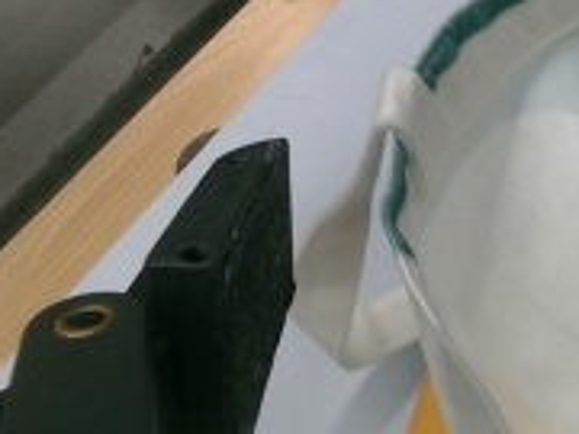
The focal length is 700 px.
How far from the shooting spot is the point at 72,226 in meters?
0.47

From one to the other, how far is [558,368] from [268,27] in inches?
13.85

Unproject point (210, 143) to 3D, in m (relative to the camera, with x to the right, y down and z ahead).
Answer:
(-0.046, -0.046, 0.432)

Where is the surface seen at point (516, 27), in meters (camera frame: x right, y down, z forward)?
(0.067, -0.056, 0.196)

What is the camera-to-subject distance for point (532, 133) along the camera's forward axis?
0.21m

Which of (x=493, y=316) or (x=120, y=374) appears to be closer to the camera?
(x=120, y=374)

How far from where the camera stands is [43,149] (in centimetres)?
150.9

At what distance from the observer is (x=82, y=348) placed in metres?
0.07

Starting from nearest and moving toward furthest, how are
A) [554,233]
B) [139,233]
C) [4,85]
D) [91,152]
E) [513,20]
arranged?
1. [513,20]
2. [554,233]
3. [139,233]
4. [91,152]
5. [4,85]

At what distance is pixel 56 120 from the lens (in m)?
1.55

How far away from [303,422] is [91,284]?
0.16 metres

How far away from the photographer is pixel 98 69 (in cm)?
159.0

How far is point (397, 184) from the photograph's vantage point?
17.1 cm

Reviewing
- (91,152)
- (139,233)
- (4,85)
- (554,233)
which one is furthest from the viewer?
(4,85)

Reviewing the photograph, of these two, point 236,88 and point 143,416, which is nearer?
point 143,416

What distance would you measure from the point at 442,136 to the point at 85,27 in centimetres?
165.3

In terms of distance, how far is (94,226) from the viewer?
1.510 feet

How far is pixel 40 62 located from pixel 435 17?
4.765ft

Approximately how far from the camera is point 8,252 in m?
0.48

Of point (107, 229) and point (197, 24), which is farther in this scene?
point (197, 24)

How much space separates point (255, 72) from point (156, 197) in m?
0.11

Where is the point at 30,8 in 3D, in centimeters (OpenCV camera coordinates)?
(-65.2, -53.7, 184.3)
